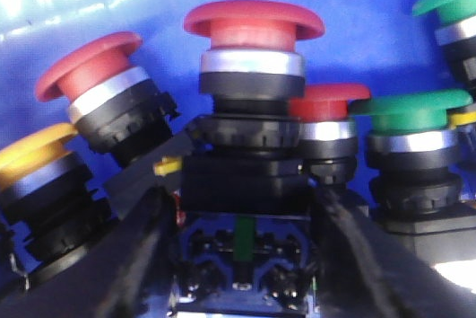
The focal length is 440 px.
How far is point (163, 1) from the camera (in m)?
0.167
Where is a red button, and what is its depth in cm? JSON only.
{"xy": [271, 25], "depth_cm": 11.2}
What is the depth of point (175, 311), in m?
0.119
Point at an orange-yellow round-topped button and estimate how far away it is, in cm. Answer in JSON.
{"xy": [30, 154], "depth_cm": 13.6}
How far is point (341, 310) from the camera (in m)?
0.094
